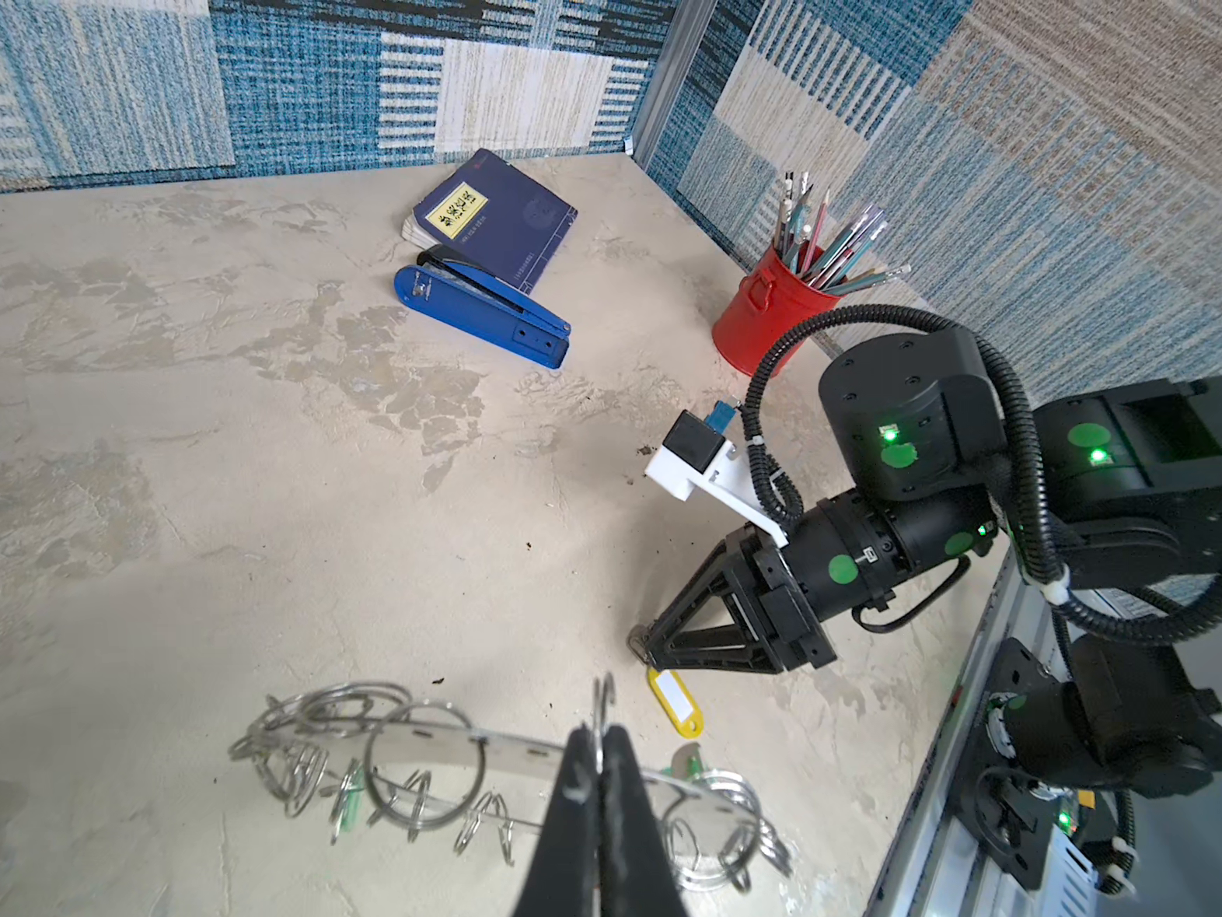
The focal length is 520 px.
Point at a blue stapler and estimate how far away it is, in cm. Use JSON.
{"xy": [446, 286], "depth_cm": 44.6}
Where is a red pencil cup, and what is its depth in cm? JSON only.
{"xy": [773, 302], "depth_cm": 53.2}
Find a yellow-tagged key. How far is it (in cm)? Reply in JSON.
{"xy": [668, 688], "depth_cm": 35.0}
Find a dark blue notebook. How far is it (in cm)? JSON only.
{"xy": [493, 215], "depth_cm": 55.5}
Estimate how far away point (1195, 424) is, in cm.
21.3
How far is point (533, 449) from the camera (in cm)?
42.2
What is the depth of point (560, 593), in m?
0.361
